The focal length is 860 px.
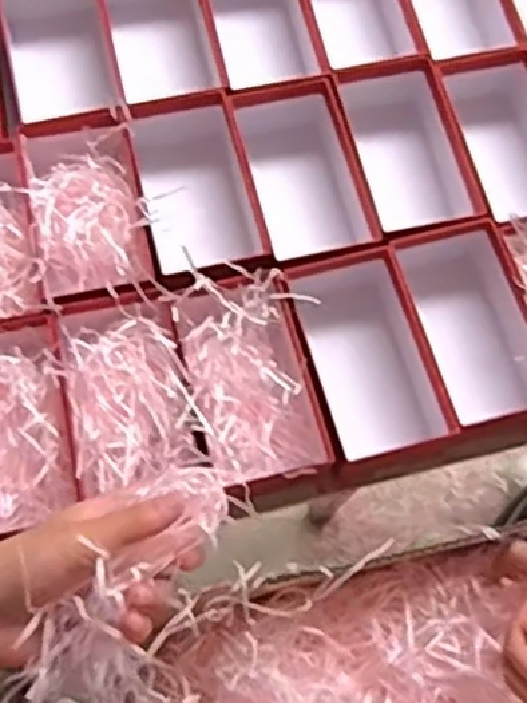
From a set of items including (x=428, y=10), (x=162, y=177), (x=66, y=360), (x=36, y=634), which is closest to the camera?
(x=36, y=634)

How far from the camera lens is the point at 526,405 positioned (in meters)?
0.645

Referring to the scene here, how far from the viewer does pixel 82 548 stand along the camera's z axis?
38.3 centimetres

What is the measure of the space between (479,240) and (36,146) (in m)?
0.372

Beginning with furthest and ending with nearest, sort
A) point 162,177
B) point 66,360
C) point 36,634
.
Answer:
1. point 162,177
2. point 66,360
3. point 36,634

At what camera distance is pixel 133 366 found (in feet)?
2.061

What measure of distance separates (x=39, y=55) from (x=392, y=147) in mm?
337

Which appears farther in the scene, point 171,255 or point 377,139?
point 377,139

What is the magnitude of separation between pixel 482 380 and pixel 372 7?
0.393 m

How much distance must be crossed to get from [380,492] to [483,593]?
71.6cm

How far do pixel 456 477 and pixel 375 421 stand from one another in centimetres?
78.2

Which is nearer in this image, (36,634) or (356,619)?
(36,634)

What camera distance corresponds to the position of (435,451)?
2.154 ft

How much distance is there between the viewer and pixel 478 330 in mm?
703

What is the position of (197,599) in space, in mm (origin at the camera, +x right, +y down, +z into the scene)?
(-49, 182, 626)

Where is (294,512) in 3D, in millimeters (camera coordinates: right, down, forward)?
(50, 257, 1373)

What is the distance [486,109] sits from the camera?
79.5 cm

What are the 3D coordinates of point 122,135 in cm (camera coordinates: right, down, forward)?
(-11.6, -17.6, 70.5)

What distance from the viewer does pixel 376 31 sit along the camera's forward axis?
0.844 meters

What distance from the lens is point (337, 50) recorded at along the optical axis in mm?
816

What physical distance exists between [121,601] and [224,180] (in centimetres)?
47.4

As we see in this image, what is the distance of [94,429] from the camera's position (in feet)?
2.010

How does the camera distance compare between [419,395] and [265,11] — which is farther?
[265,11]
